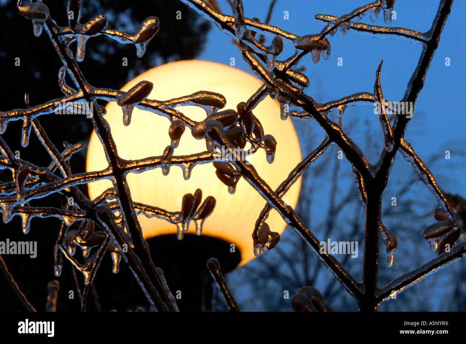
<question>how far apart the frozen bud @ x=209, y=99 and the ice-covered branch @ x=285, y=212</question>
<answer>63 mm.</answer>
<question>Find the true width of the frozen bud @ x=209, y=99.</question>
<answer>7 mm.</answer>
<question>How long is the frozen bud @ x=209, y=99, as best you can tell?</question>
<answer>17 mm.</answer>
